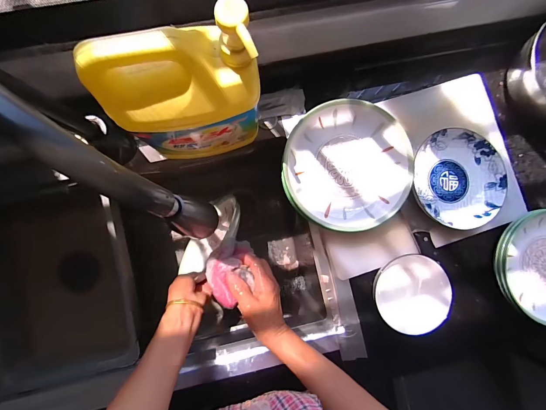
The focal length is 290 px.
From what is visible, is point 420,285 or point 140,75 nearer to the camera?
point 140,75

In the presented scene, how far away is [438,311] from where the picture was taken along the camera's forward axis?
48.1cm

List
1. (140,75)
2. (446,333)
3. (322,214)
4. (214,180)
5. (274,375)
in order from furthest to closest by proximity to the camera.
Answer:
(446,333), (214,180), (274,375), (322,214), (140,75)

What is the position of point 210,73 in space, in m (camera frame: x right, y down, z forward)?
(-0.064, -0.136, 0.296)

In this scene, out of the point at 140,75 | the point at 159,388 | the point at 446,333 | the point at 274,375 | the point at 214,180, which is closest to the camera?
the point at 140,75

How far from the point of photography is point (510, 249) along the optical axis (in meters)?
0.53

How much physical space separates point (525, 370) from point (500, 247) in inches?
40.62

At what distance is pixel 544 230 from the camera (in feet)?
1.80

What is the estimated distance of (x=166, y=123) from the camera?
0.34 metres

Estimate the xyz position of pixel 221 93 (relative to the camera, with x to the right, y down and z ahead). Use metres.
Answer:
(-0.056, -0.121, 0.310)

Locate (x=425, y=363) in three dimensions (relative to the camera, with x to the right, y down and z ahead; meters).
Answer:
(0.786, 0.815, 1.478)

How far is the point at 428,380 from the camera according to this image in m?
1.47

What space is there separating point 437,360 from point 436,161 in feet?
4.44

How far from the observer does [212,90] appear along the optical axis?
1.002 feet

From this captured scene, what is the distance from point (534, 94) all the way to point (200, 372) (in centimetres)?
81.0

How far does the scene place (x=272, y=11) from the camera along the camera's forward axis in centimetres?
40.8

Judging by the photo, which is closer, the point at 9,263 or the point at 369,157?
the point at 369,157

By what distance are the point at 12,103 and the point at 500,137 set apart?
2.393 feet

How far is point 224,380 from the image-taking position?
0.53m

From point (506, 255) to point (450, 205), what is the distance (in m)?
0.14

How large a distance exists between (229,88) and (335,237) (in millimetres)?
333

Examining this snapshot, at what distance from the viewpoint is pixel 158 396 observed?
1.175ft

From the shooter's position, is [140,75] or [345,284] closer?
[140,75]
